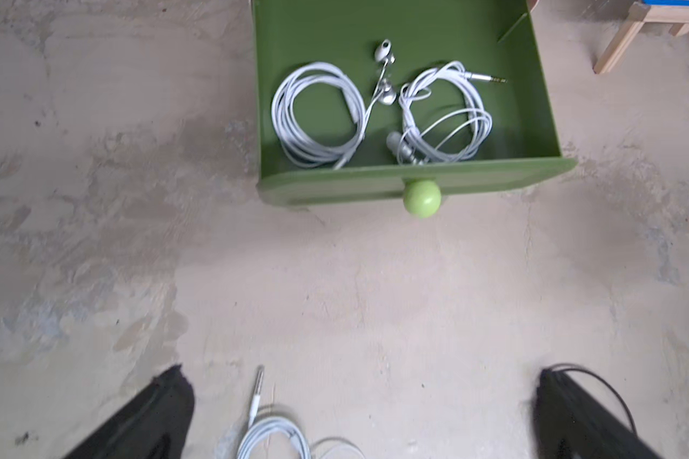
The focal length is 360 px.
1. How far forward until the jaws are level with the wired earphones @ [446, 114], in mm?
203
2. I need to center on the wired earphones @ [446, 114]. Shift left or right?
right
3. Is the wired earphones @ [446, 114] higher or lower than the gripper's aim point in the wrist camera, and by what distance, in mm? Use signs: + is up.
+8
